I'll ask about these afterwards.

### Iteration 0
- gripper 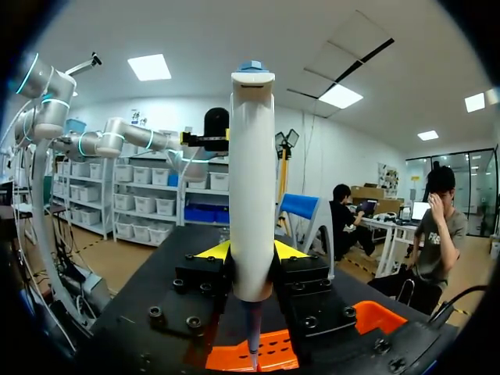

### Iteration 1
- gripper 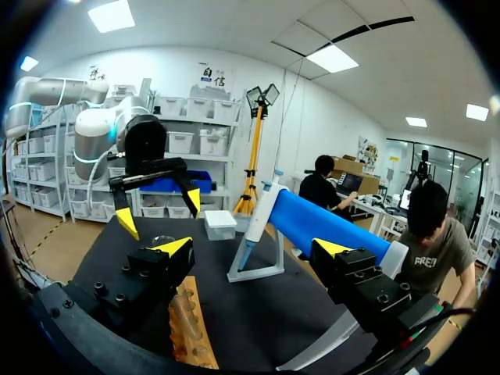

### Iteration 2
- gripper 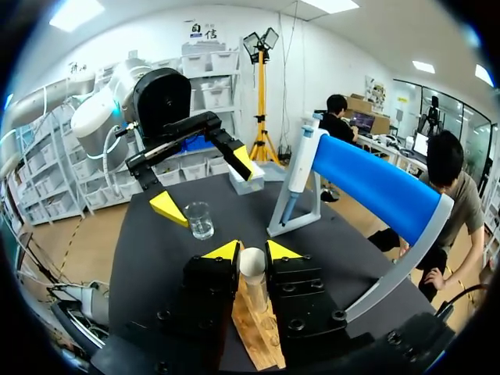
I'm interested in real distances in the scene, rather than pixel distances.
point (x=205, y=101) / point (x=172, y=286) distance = 6 feet.
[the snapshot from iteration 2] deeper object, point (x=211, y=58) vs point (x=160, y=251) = Point (x=211, y=58).
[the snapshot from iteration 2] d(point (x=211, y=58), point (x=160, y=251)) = 6 feet.
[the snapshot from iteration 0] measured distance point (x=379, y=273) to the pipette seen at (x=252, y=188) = 7 feet.
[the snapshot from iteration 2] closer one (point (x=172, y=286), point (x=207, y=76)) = Point (x=172, y=286).
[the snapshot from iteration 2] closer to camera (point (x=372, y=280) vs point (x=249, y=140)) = Point (x=372, y=280).
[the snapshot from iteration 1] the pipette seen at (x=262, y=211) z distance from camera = 1 foot.
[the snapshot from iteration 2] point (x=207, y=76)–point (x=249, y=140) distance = 4 feet.
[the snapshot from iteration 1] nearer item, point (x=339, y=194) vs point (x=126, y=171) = Point (x=126, y=171).
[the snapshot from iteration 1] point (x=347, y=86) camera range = 8 feet.
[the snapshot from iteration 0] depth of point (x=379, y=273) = 4 feet.
